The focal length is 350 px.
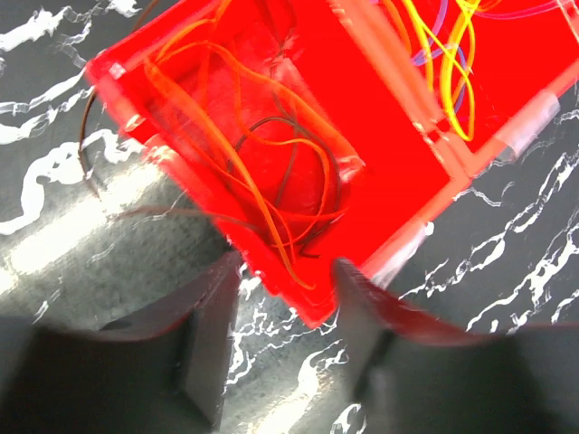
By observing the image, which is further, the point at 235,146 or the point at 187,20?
the point at 235,146

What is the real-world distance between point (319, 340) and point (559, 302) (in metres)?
0.233

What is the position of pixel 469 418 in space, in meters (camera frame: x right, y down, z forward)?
(0.023, 0.025, 0.044)

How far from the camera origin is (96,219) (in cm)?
22.0

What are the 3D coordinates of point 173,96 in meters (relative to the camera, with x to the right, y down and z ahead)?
(-0.075, -0.080, 0.225)

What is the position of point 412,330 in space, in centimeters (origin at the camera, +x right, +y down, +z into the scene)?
(2.6, 2.3, 7.4)

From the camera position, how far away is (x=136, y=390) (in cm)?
5.6

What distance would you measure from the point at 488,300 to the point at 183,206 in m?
0.262

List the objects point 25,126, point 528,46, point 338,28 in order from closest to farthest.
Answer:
1. point 338,28
2. point 25,126
3. point 528,46

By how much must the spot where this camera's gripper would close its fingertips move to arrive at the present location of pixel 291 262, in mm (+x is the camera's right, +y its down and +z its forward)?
(3, 9, 91)

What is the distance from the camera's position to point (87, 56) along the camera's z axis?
213mm

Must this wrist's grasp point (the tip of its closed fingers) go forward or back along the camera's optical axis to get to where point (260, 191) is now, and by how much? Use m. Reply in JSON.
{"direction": "forward", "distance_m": 0.091}

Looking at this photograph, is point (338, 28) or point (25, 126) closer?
point (338, 28)

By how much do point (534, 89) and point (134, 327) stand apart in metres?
0.249

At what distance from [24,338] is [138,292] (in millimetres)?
209

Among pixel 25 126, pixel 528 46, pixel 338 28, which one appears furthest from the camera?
pixel 528 46

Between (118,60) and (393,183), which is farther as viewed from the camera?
(393,183)

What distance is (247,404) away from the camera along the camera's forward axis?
250mm

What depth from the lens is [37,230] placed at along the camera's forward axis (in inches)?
8.33

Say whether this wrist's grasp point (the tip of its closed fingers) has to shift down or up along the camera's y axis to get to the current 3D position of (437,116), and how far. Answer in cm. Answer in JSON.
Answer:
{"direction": "up", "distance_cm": 7.4}

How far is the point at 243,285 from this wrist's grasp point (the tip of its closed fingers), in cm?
10.4

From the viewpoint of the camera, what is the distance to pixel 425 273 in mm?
282

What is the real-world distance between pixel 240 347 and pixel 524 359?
233 mm

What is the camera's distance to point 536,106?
0.660ft

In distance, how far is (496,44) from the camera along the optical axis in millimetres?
244

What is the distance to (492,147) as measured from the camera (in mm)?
197

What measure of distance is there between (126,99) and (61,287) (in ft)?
0.438
